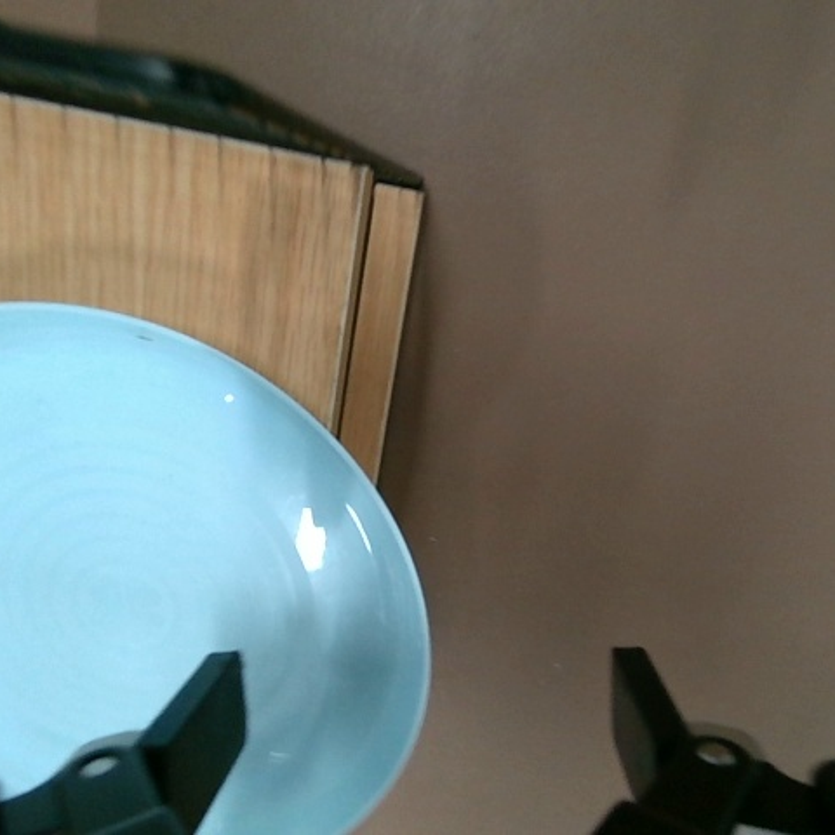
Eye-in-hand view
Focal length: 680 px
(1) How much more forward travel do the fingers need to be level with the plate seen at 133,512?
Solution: 0.8 centimeters
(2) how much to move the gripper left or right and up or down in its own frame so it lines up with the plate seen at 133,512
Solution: 7.4 centimeters to the left, then 3.6 centimeters up
